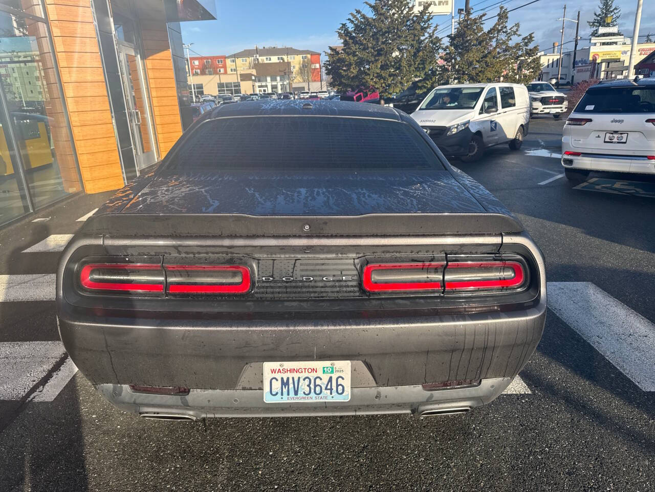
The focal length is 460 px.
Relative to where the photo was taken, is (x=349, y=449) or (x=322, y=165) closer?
(x=349, y=449)

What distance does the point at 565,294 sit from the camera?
13.8 feet

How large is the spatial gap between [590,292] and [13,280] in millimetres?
5781

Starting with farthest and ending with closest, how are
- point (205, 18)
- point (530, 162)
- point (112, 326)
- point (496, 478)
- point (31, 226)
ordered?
1. point (205, 18)
2. point (530, 162)
3. point (31, 226)
4. point (496, 478)
5. point (112, 326)

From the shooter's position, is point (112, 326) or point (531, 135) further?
point (531, 135)

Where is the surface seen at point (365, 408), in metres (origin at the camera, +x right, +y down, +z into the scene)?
(0.17, 0.71, 2.01)

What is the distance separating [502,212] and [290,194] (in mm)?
998

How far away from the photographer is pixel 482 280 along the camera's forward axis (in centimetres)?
199

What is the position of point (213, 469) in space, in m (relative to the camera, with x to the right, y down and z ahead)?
(-0.56, 1.10, 2.24)

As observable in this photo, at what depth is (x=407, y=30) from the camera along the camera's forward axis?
23938mm

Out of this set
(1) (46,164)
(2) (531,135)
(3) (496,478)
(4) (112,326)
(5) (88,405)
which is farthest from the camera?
(2) (531,135)

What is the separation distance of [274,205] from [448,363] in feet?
3.36

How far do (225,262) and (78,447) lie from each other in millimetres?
1414

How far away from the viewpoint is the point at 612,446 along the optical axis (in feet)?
7.79

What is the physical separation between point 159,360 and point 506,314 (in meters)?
1.47

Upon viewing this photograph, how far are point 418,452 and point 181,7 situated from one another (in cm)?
1277

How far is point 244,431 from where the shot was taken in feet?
8.24

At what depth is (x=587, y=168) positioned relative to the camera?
25.2 feet

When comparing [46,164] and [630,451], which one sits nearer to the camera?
[630,451]

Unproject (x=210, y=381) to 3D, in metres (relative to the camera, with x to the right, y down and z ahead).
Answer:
(-0.49, 0.57, 1.92)

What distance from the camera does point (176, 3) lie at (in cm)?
1133

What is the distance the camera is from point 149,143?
12219 millimetres

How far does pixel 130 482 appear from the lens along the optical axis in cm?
216
